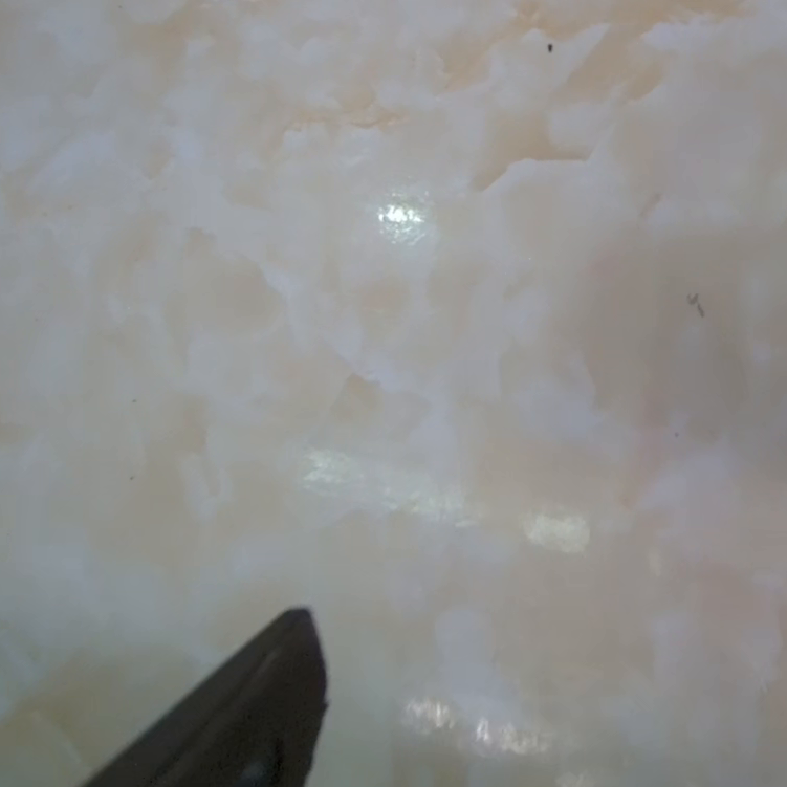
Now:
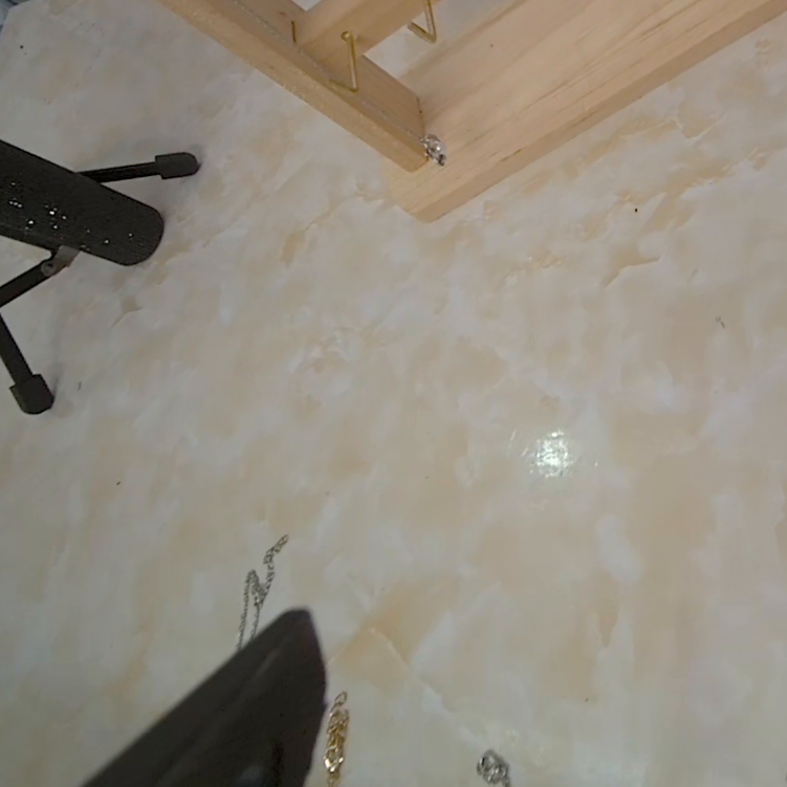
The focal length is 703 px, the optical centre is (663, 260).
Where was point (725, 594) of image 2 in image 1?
[658, 781]
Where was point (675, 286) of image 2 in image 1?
[616, 219]
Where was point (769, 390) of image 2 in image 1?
[775, 451]
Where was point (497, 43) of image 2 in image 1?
out of view
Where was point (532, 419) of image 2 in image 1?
[329, 414]
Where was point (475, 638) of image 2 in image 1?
hidden
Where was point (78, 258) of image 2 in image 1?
out of view
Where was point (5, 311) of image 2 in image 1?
out of view
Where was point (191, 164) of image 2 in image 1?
out of view
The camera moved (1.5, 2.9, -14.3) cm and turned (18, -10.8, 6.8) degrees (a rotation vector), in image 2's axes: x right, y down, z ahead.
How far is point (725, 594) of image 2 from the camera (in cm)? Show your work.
Match in image 1: (658, 781)
Lens distortion: small, but non-square pixels can throw off triangulation
Estimated depth ≈ 24.8 cm
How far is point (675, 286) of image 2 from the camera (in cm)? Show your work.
Match in image 1: (616, 219)
Lens distortion: small
Without the rotation = (616, 219) rotated by (-18, 10.8, -6.8) degrees = (759, 442)
Shift in y = 442 - 286 = 156 px
Pixels from centre = 442 - 260 = 182 px
Depth = (focal length × move down - pixels from centre × move ahead) / shift = (703 × 2.9 - 182 × (-14.3)) / 156 = (2038.7 - (-2602.6)) / 156 = 4641.3 / 156 = 29.8 cm
